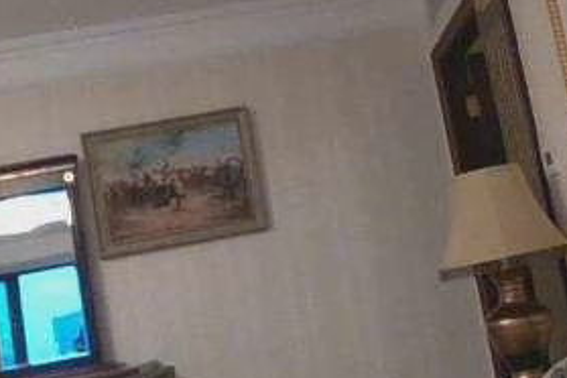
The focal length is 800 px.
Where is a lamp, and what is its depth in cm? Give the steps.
Position in the image: (496, 220)
Edge pixels: (460, 175), (549, 335)
Size in pixels = sqrt((549 - 460)^2 + (335 - 175)^2) = 183 px
True size: about 56.5 cm
Distance = focal length * true size / size in pixels = 800 * 56.5 / 183 = 247.0 cm
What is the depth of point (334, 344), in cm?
368.7
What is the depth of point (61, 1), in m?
3.463
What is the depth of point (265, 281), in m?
3.708
